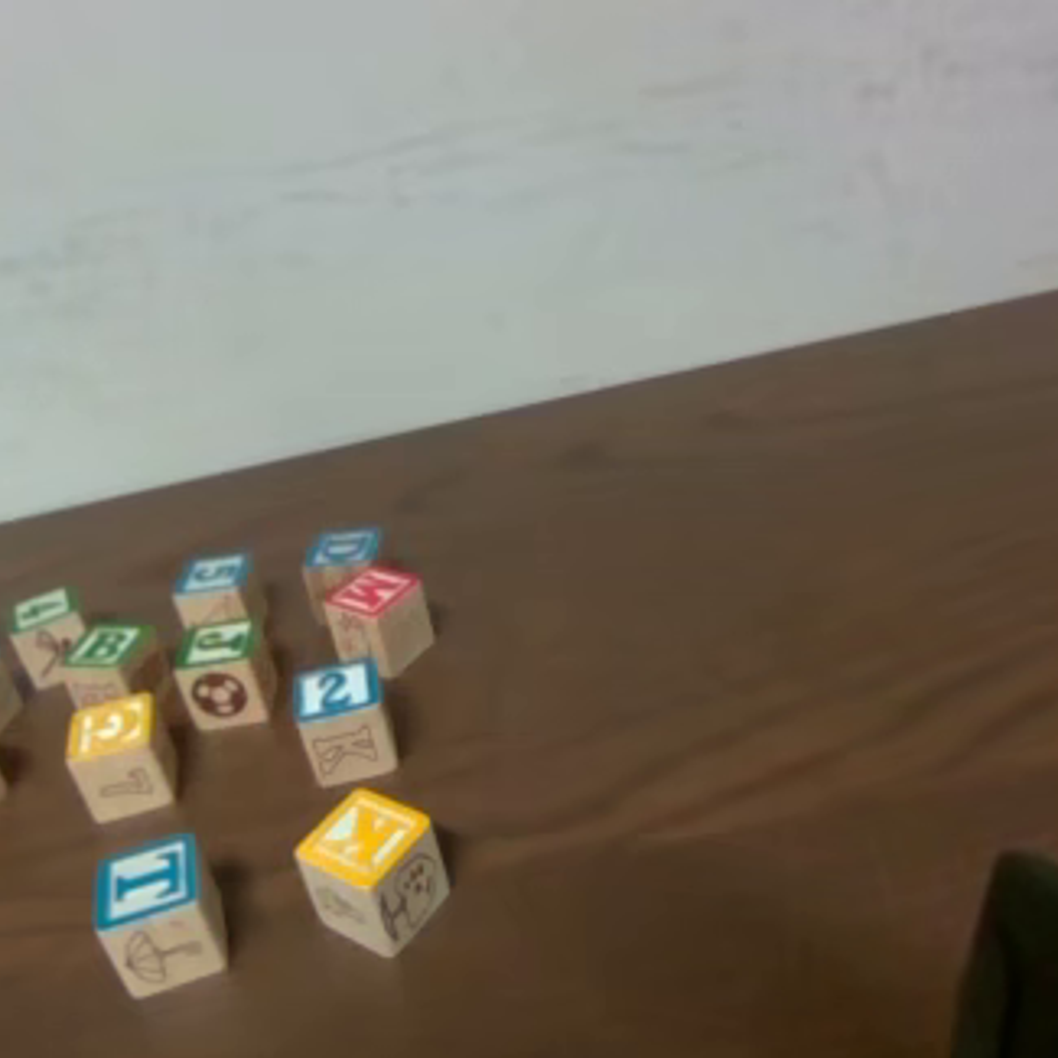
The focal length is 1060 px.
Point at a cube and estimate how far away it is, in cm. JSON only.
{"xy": [369, 857], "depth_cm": 29.4}
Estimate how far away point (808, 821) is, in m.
0.312
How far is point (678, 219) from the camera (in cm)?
57.7
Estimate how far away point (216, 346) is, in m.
0.589
